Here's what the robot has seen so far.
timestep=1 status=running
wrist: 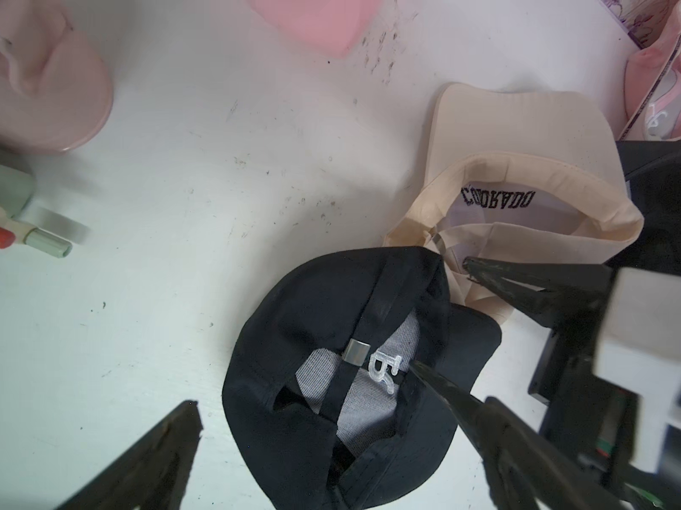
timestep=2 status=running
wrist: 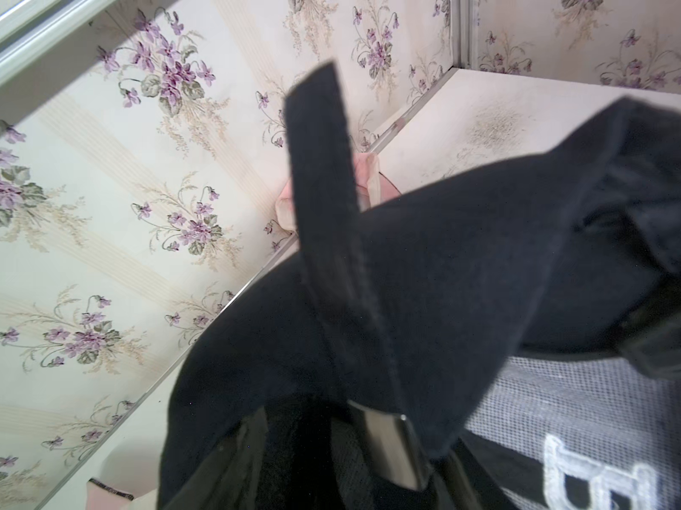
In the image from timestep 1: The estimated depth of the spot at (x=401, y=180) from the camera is 28.5 centimeters.
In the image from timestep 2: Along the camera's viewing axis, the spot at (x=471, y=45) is 64.5 centimeters out.
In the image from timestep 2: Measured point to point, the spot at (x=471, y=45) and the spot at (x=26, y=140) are 79.1 centimeters apart.
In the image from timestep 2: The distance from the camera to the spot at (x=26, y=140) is 30.4 centimeters.
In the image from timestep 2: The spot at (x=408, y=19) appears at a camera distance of 55.3 centimeters.
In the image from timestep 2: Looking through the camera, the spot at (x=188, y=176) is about 42.3 centimeters away.
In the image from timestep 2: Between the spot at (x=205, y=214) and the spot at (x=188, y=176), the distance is 6.4 centimeters.
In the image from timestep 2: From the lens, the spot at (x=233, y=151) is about 45.2 centimeters away.
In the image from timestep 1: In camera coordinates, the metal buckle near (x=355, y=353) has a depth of 21.3 centimeters.
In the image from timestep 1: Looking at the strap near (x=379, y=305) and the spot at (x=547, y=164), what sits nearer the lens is the strap near (x=379, y=305).
